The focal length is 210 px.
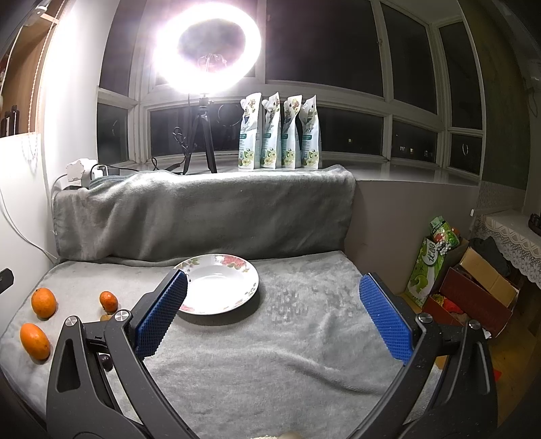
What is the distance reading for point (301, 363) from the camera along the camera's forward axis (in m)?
0.217

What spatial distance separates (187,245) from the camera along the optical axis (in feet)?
1.463

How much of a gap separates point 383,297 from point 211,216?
396 millimetres

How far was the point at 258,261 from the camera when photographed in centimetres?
47.1

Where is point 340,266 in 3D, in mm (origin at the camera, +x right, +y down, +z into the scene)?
(153, 119, 439)

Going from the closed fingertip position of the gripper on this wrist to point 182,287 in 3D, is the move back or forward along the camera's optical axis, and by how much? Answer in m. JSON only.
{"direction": "back", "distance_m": 0.025}

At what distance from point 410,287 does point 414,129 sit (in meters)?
1.289

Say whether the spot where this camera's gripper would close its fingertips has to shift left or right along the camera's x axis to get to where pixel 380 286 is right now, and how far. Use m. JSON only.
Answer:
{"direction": "right", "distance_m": 0.054}

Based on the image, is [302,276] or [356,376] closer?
[356,376]

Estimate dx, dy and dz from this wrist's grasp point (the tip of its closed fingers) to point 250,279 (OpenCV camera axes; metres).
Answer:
(-0.042, 0.088, 0.244)

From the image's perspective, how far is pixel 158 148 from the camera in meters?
1.097

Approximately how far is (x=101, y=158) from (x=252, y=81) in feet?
2.928

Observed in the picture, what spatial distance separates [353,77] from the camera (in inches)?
43.12

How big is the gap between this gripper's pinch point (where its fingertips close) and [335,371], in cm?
19.5

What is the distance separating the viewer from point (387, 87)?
1.109 meters

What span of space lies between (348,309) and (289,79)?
3.975 feet

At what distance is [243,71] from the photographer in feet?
1.430

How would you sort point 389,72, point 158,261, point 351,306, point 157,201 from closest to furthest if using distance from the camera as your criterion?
1. point 351,306
2. point 157,201
3. point 158,261
4. point 389,72

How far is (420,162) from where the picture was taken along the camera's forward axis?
4.468ft

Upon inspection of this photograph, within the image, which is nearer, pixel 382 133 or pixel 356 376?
pixel 356 376

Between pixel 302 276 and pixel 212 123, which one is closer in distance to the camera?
pixel 302 276

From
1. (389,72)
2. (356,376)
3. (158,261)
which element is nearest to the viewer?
(356,376)

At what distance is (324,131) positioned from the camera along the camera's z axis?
1.209m

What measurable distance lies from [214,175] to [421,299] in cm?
77.9

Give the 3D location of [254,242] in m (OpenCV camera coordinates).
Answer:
(-0.039, 0.068, 0.473)

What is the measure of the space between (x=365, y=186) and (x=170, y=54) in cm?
61.4

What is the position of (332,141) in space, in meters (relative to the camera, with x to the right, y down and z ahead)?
(0.386, -0.456, 1.240)
